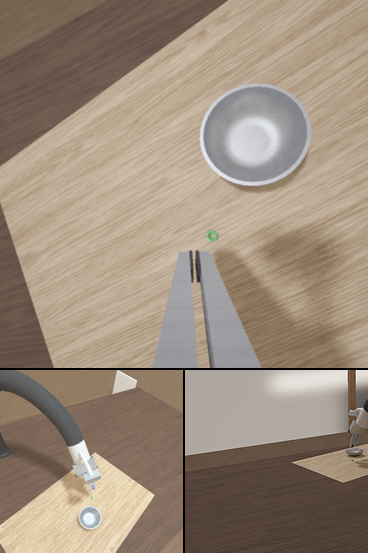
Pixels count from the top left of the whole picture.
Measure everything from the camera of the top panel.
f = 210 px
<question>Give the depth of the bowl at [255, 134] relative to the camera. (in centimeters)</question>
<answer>20.9</answer>
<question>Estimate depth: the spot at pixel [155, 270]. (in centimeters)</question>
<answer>22.0</answer>
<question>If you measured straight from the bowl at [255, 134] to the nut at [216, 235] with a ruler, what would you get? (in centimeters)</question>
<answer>10.7</answer>
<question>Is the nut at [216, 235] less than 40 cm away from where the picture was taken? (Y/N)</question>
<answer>Y</answer>
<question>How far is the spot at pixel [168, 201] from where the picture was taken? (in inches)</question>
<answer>8.9</answer>
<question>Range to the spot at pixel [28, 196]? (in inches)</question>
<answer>10.6</answer>
